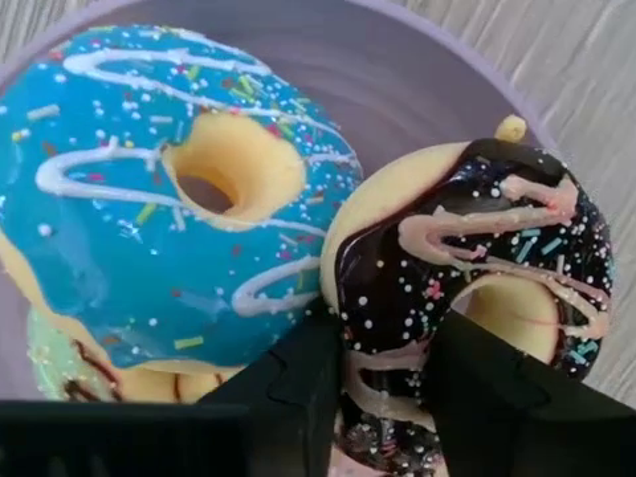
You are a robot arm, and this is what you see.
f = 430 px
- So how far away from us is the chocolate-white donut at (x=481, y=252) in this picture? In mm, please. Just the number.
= 83
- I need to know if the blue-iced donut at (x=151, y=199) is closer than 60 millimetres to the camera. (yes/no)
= no
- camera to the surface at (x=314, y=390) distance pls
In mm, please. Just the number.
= 62
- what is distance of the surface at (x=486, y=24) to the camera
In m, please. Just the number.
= 0.126
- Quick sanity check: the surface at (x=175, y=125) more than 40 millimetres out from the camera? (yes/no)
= yes
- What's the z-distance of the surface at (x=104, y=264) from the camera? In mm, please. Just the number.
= 76
